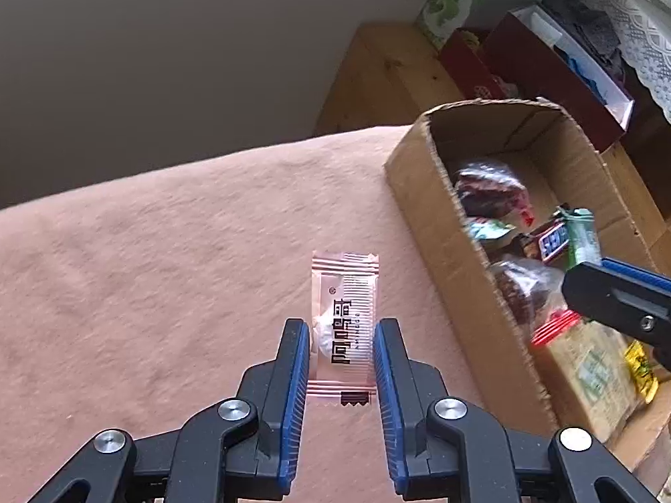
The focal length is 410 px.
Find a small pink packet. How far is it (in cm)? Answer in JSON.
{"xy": [343, 280], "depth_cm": 13.2}
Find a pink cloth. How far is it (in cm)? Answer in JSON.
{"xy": [187, 283], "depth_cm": 21.3}
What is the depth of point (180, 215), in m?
0.228
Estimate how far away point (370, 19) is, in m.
0.775
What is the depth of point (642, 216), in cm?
84.7
